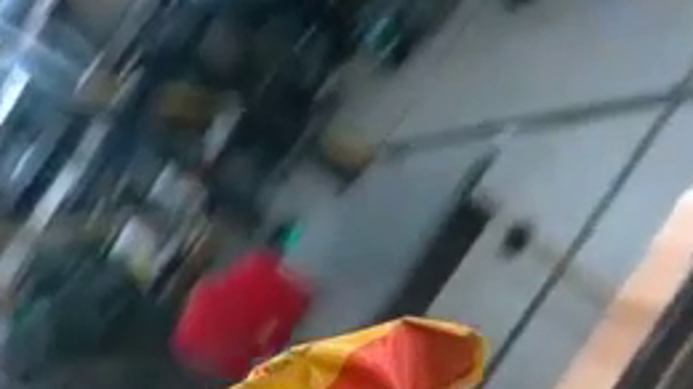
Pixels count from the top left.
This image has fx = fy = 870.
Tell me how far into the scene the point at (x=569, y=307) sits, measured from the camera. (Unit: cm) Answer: That's 256.1 cm.
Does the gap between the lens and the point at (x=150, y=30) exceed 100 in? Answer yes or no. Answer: Yes
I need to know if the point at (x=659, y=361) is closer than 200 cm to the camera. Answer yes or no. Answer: Yes
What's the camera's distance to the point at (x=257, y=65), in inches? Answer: Its depth is about 228.7 in.
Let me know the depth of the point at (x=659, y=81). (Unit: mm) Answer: It's about 3133 mm away.
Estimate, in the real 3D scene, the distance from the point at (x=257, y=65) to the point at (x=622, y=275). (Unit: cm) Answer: Looks like 374.4 cm.
